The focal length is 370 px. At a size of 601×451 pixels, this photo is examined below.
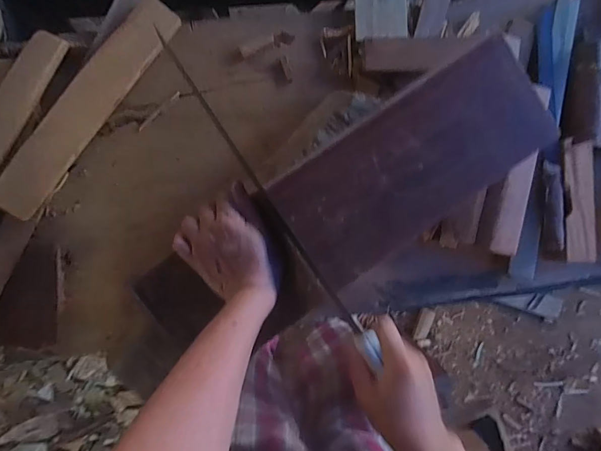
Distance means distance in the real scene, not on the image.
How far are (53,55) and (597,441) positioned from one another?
1.723 m

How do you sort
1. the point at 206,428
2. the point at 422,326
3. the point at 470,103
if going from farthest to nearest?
the point at 422,326
the point at 470,103
the point at 206,428

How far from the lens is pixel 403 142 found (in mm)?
402

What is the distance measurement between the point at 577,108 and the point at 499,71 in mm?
168

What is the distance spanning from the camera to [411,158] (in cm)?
40.4

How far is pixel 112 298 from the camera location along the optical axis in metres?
0.508

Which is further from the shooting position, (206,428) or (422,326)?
(422,326)

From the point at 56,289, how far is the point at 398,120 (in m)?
0.471

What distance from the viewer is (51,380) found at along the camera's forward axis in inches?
47.92

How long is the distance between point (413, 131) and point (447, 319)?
953 mm

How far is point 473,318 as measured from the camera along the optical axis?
46.60 inches

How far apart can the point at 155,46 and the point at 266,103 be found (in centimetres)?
15.8

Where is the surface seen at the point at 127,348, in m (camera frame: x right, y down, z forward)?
(-0.193, 0.138, 0.424)

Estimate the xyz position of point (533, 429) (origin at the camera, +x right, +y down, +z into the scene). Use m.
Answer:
(0.771, 0.673, 1.172)

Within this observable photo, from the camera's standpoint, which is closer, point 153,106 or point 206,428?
point 206,428

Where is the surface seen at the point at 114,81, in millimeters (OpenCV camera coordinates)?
(-237, -185, 485)

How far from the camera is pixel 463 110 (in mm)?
397

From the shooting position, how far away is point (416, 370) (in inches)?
13.12

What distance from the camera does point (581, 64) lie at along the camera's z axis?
1.550ft

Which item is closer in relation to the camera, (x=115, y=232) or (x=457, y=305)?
(x=115, y=232)

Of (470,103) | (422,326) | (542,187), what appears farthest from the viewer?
(422,326)

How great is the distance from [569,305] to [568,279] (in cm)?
87.5

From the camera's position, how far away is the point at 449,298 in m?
0.503
